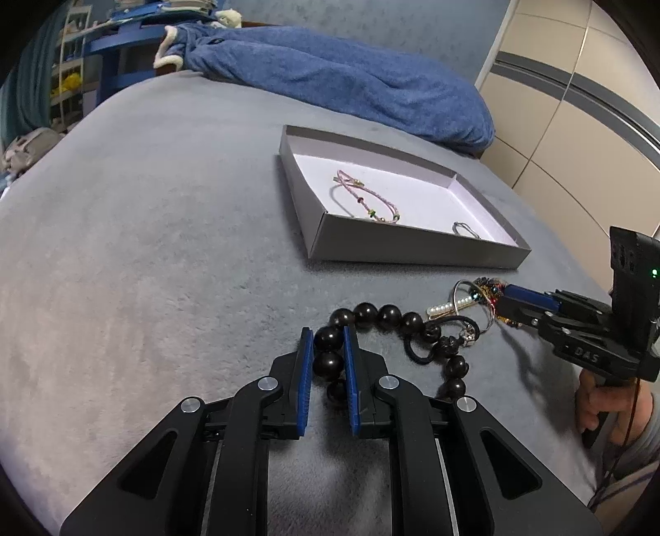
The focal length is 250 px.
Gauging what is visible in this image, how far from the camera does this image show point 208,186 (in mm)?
193

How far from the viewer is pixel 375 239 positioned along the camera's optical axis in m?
0.16

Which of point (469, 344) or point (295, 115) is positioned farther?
point (295, 115)

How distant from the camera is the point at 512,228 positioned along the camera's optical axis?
0.28m

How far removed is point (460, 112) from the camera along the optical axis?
0.77m

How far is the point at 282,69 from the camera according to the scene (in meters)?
0.66

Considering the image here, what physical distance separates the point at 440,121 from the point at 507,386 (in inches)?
38.49

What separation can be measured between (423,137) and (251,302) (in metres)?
0.96

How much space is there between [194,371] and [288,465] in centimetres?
5.7

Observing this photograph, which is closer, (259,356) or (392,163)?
(259,356)

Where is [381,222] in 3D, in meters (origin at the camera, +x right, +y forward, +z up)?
(0.031, 0.150, 0.030)

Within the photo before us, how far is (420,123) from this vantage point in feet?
2.65

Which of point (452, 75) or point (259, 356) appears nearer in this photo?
point (259, 356)

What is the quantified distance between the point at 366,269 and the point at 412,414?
12.5 centimetres

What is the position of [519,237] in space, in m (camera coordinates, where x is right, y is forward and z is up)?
(0.256, 0.272, 0.048)

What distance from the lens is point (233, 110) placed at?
0.39 meters

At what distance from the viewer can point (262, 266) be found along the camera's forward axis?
15.1cm
